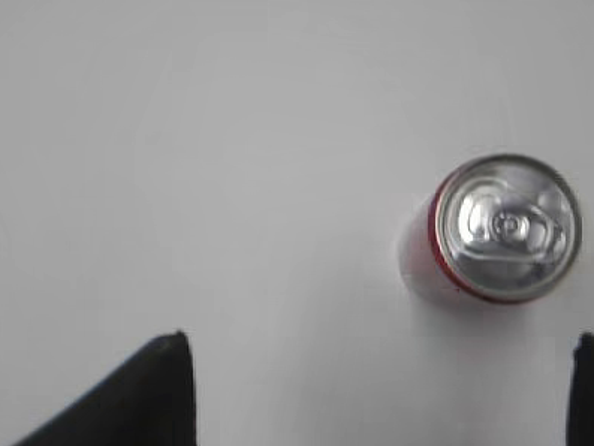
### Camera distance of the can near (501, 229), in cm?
25.1 centimetres

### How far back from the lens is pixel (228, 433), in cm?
37.2 centimetres

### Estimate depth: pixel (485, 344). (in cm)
37.5 centimetres

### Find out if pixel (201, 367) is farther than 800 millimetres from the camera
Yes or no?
no

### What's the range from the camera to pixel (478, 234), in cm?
25.2 centimetres

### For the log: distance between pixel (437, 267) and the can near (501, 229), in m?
0.029 metres

